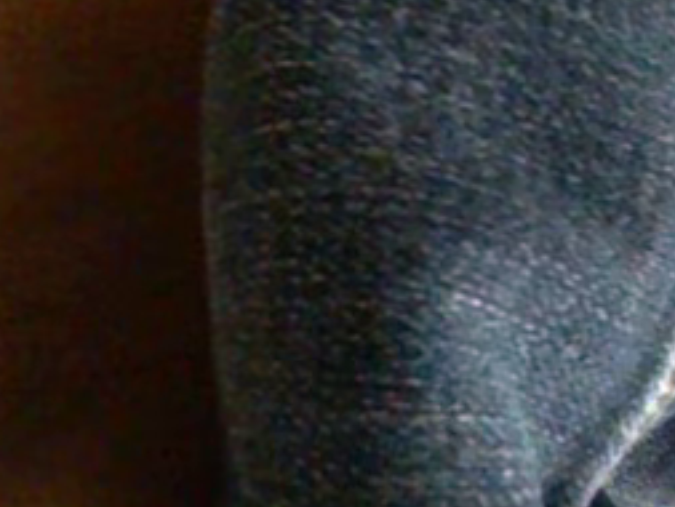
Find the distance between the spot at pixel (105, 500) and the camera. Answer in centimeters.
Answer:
11.3
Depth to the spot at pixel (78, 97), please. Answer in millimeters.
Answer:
112
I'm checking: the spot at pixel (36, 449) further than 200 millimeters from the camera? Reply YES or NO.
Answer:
NO
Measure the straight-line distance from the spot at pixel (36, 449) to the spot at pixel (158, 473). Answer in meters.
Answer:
0.016
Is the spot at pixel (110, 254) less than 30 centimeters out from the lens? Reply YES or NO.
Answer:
YES
